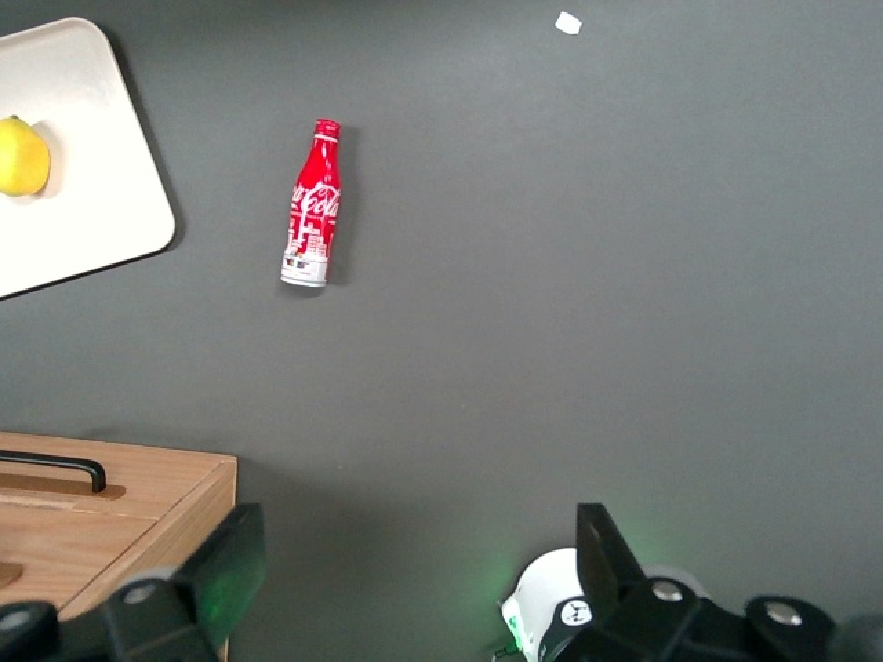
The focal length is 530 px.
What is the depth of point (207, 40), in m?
0.61
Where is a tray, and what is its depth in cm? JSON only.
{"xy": [98, 164], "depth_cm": 62.7}
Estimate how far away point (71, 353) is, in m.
0.66
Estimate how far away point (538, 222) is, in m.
0.65
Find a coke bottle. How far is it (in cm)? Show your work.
Pixel: (311, 200)
Endpoints: (301, 286), (329, 120)
Size in pixels = sqrt((329 - 301)^2 + (286 - 120)^2) = 168 px
Actual size: about 19.2 cm
Depth = focal length * actual size / size in pixels = 530 * 19.2 / 168 = 60.6 cm
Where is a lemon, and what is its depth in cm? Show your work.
Pixel: (21, 156)
Endpoints: (25, 122), (25, 196)
Size in pixels = 196 - 122 = 74 px
Actual size: about 8.2 cm
Depth = focal length * actual size / size in pixels = 530 * 8.2 / 74 = 58.7 cm
